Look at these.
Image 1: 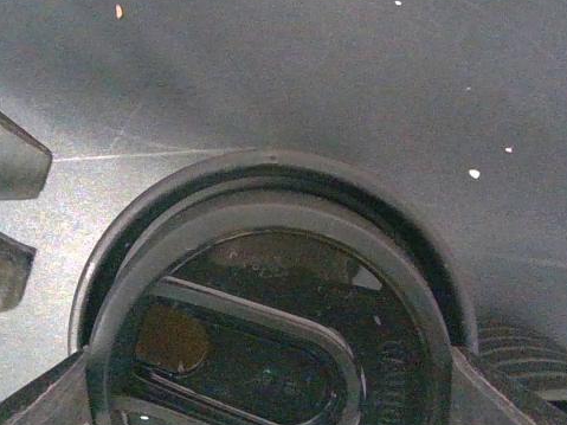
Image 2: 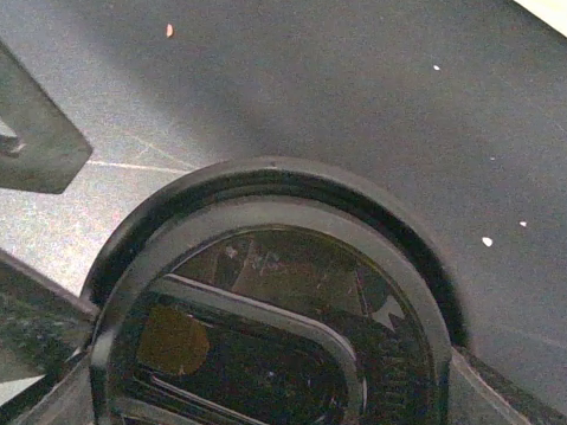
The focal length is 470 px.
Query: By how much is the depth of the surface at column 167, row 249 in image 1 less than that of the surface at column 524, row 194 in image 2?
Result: 124mm.
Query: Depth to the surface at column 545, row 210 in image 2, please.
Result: Around 208mm.
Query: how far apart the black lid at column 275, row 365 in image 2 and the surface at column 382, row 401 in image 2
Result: Around 21mm.
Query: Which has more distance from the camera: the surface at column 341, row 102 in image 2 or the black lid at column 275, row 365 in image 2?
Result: The surface at column 341, row 102 in image 2.
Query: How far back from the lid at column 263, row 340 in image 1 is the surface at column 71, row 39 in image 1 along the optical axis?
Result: Around 113mm.
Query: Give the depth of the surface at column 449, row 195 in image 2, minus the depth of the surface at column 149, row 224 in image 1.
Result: 112mm.
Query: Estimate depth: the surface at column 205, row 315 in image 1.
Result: Around 86mm.
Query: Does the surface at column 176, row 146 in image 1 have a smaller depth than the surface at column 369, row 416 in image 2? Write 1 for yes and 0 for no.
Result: 0
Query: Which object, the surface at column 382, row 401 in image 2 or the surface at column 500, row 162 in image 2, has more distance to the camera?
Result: The surface at column 500, row 162 in image 2.
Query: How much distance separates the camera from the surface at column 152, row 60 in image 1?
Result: Around 201mm.
